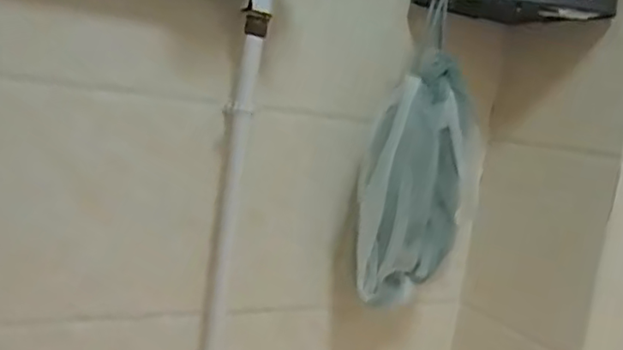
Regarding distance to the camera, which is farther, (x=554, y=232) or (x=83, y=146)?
(x=554, y=232)

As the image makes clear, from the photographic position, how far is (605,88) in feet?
2.92

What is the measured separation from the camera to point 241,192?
843 mm

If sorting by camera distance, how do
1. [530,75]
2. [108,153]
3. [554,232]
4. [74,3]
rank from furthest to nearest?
[530,75] > [554,232] > [108,153] > [74,3]

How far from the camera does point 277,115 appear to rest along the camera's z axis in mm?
860

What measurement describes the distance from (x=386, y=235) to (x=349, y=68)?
0.25 meters

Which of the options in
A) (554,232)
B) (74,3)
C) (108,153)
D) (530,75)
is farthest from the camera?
(530,75)

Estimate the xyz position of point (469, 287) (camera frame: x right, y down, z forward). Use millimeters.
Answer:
(278, 198, 1105)

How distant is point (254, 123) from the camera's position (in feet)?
2.75

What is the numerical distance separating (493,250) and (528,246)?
0.238 feet

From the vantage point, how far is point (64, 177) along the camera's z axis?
0.83 m

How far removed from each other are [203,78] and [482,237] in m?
0.53

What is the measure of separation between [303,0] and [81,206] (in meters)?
0.41

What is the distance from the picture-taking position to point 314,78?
2.921 feet

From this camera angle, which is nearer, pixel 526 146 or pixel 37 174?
pixel 37 174

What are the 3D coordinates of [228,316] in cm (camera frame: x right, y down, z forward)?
(-11.8, 20.1, 89.3)

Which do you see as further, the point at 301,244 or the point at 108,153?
the point at 301,244

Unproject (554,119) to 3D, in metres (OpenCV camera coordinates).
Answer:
(0.360, -0.082, 0.924)

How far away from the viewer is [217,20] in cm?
85.2

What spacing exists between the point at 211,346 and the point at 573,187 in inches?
22.42

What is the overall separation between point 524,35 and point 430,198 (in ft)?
1.15

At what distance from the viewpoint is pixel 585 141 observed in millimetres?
899

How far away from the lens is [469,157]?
0.93 m
